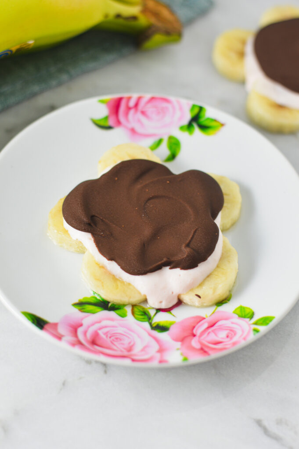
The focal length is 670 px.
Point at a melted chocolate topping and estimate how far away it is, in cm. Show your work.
Pixel: (147, 215)
Endpoints: (62, 207), (216, 225)
Size in the image = sqrt((216 - 62)**2 + (225 - 207)**2) = 155 px
Real size ~ 7.8 cm
Depth = focal length * real size / size in the image = 670 * 7.8 / 155 = 33.7 cm
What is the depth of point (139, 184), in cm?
34.9
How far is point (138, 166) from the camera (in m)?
0.355
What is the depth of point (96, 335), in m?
0.312
